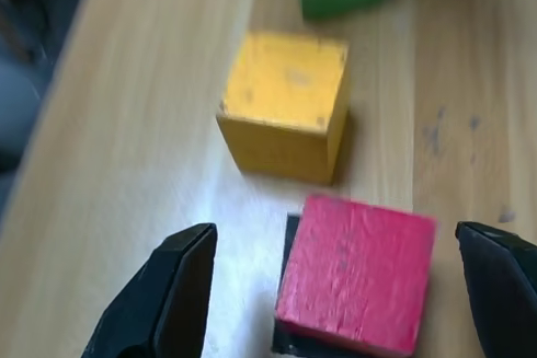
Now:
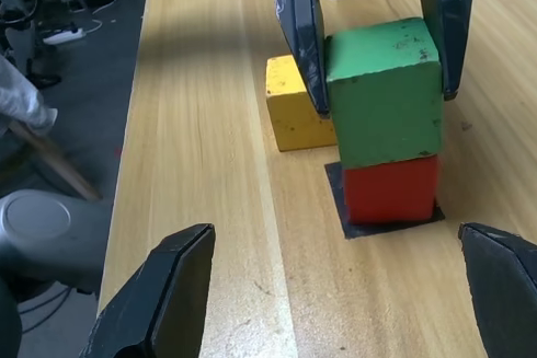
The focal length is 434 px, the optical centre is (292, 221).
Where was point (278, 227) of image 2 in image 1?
hidden
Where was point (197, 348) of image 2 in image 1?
on the gripper
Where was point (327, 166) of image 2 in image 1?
[290, 219]
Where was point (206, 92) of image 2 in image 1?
[179, 28]
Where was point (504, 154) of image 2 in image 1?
hidden
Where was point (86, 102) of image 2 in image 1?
out of view
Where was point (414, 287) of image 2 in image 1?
out of view
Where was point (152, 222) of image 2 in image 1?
[52, 234]
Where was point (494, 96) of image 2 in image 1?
out of view
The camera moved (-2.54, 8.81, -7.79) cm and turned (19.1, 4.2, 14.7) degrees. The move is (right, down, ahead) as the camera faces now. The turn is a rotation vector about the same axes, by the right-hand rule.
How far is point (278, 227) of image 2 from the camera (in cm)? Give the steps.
Same point in image 1: hidden, so can't triangulate
Depth by eye ~ 22.0 cm
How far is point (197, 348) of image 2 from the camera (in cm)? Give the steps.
Same point in image 1: it moves with the camera, so can't triangulate
Depth by eye ~ 10.6 cm
